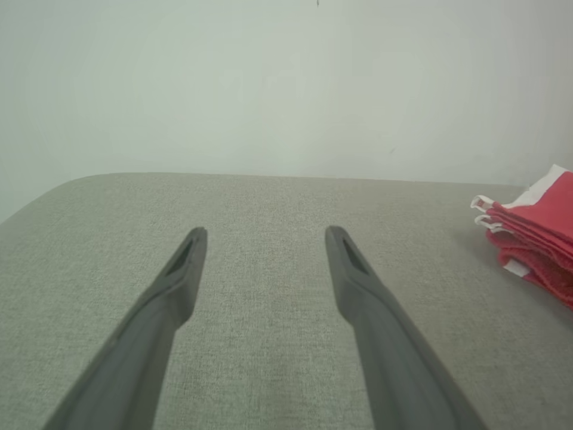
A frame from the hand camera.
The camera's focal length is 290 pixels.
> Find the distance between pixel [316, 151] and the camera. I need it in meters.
0.611 m
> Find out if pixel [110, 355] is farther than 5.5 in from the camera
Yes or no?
no
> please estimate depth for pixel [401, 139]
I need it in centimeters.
61.1 cm
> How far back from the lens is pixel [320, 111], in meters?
0.576 m
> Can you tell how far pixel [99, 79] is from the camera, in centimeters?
51.8 cm
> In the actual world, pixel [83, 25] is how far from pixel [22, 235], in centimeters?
40.7 cm
